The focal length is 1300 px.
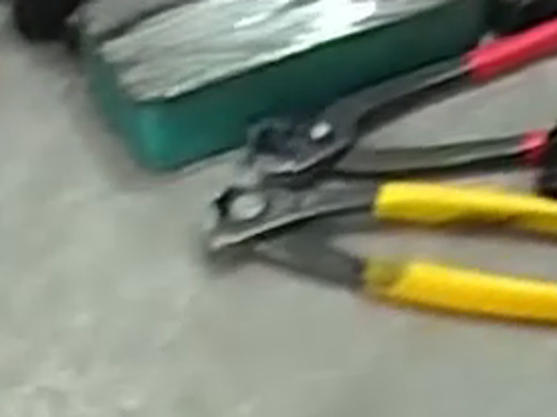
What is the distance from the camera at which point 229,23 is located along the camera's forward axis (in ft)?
1.703

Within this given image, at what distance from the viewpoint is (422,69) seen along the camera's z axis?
0.513 m

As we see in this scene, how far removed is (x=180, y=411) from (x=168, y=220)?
8.2cm

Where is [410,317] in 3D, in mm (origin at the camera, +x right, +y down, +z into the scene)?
(45, 37, 440)

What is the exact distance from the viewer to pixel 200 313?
0.445 m

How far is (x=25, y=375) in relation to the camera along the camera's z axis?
1.404 feet

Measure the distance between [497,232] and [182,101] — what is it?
124 mm

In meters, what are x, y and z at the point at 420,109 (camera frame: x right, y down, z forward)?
(0.056, -0.039, 0.505)

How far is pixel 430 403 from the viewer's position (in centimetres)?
41.6

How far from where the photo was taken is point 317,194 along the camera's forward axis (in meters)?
0.464

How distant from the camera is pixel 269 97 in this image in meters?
0.495

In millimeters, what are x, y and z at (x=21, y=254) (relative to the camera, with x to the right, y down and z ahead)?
(-87, 16, 465)

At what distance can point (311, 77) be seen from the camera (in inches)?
19.68

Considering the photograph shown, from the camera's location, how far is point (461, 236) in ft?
1.536
